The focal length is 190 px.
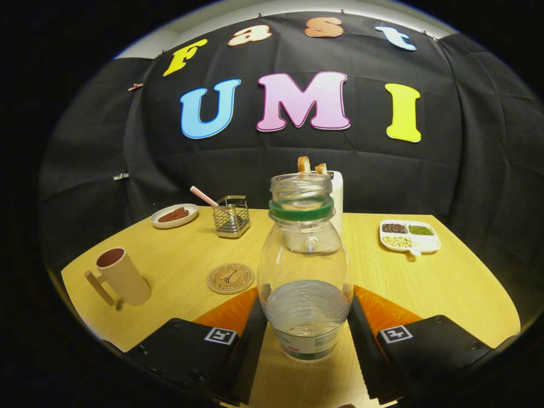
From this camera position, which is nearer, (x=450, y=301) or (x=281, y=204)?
(x=281, y=204)

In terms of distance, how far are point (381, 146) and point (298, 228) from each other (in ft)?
2.265

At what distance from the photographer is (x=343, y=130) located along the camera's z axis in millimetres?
610

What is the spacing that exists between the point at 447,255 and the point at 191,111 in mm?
1137

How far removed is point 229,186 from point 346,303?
0.767 meters

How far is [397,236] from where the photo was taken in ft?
1.188

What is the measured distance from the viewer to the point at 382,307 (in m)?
0.083

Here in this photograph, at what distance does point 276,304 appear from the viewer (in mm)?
92

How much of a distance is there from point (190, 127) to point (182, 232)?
1.853 feet

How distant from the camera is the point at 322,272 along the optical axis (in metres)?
0.086

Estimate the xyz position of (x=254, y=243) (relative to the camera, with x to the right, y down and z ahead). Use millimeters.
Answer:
(-45, 111, 454)

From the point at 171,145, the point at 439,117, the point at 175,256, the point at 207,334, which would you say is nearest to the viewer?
the point at 207,334

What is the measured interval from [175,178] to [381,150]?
0.986 m

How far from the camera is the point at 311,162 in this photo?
67.6cm

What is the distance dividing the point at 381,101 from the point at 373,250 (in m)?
0.652

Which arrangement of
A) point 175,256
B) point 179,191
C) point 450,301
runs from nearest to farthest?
point 450,301 → point 175,256 → point 179,191

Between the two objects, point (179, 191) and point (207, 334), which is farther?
point (179, 191)

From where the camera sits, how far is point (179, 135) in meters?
0.796

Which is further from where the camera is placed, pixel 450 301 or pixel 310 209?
pixel 450 301

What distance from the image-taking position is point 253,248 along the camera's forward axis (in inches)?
16.92

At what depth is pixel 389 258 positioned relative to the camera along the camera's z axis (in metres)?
0.312

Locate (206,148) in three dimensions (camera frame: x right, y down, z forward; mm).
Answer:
(-305, -286, 773)

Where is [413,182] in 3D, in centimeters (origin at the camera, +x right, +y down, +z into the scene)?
(56.5, -10.9, 59.1)
